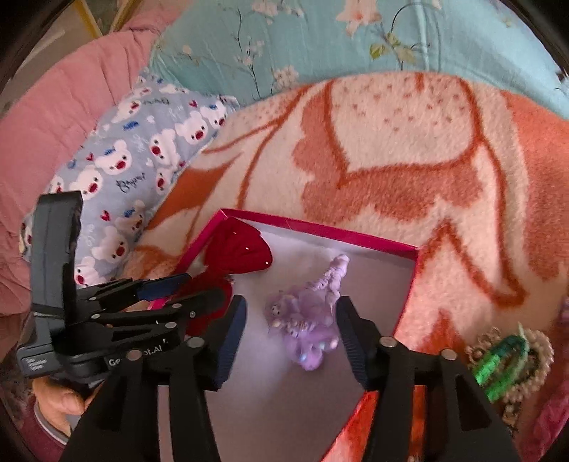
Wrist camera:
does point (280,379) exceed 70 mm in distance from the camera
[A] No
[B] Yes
B
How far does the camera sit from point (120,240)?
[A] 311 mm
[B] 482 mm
A
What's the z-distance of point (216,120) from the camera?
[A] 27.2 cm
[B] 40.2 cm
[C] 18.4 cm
B
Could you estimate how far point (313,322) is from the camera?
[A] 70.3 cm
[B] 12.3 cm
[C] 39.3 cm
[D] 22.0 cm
B
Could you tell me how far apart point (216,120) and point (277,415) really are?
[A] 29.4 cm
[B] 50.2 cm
B
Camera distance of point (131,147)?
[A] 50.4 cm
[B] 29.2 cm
B
